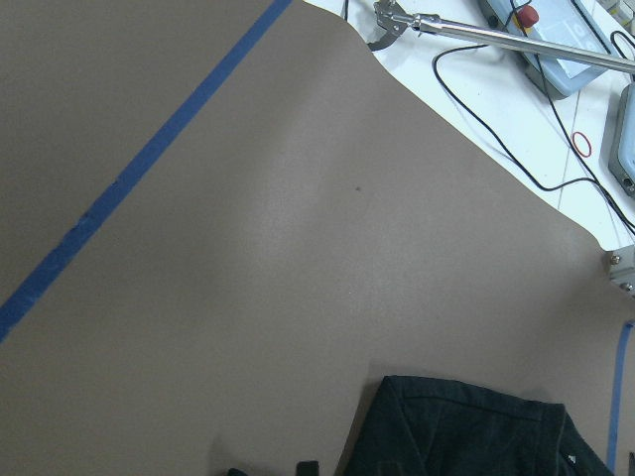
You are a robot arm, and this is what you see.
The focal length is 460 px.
Say which is nearer to the lens: the spot at (614, 109) or the spot at (347, 93).
Answer:
The spot at (347, 93)
Is the distance from the camera to the spot at (185, 118) smaller than the distance from the camera to the spot at (248, 432)? Answer yes or no.
Answer:
No
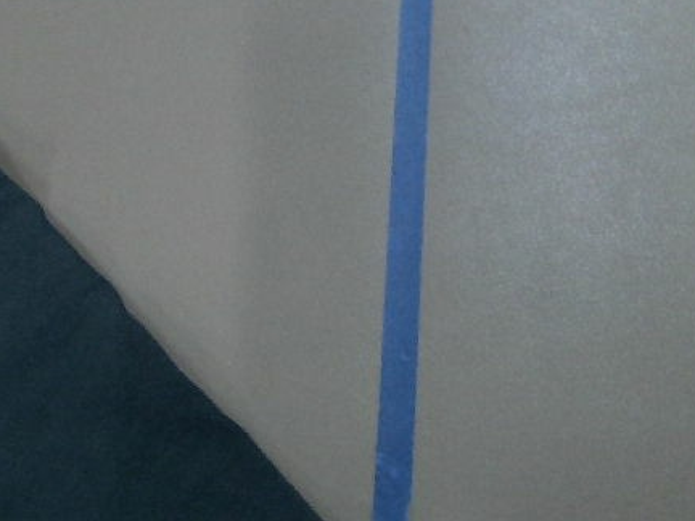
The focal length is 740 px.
Say which is nearer to the lens: the spot at (57, 63) or the spot at (568, 156).
Answer:
The spot at (568, 156)
Is the distance from the camera to the spot at (378, 98) smaller than the distance from the camera to the spot at (534, 502)? Answer yes or no.
Answer:
No
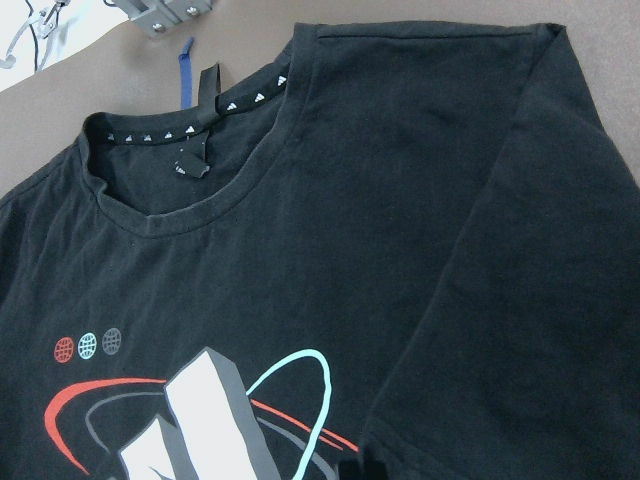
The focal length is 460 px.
Say which is nearer to the lens: the spot at (575, 131) or the spot at (72, 341).
Answer:
The spot at (575, 131)
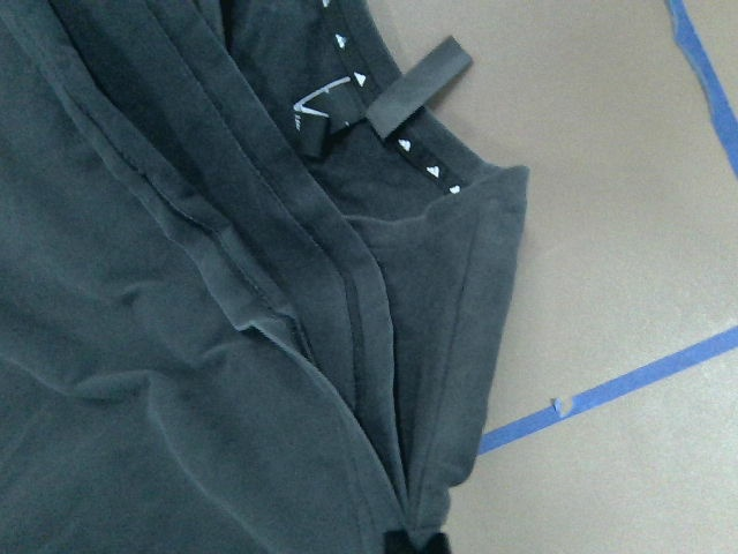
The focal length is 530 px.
Say which is nearer to the lens: the spot at (587, 466) or the spot at (672, 75).
Answer:
The spot at (672, 75)
